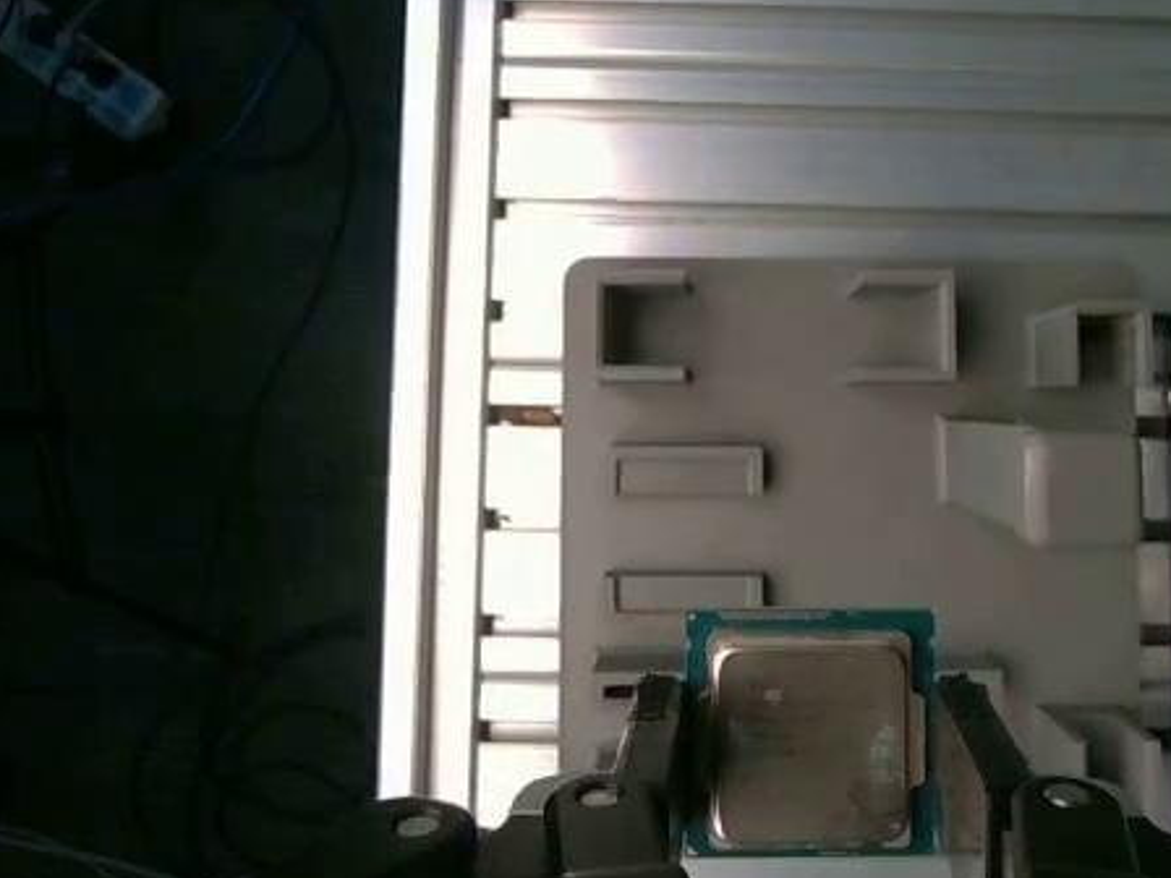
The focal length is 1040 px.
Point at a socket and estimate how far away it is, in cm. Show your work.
Pixel: (118, 97)
Edge pixels: (59, 93), (95, 42)
Size in the image = sqrt((95 - 59)**2 + (93 - 42)**2) = 62 px
Physical size ~ 7.4 cm
Distance from the camera = focal length * physical size / size in the image = 1040 * 7.4 / 62 = 124.1 cm
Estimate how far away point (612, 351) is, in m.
0.38
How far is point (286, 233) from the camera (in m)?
1.24
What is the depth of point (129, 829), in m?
1.20
